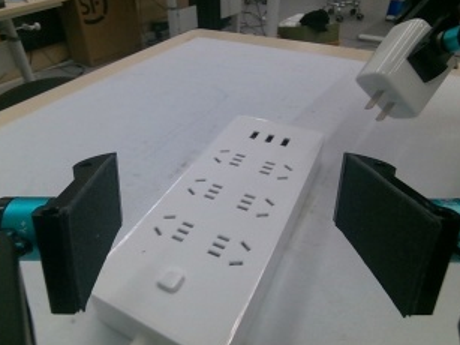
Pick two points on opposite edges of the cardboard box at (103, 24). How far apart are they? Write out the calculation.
Physical span ~ 57.1 cm
Opposite edges: (66, 32), (136, 18)
Apparent span = sqrt((136 - 66)**2 + (32 - 18)**2) = 71 px
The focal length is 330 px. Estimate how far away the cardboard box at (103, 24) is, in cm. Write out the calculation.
Distance = focal length * physical span / apparent span = 330 * 57.1 / 71 = 265.4 cm
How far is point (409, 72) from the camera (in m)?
0.21
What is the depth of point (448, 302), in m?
0.19
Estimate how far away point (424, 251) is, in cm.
7.0
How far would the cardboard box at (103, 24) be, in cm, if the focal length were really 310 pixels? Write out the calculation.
Distance = focal length * physical span / apparent span = 310 * 57.1 / 71 = 249.3 cm
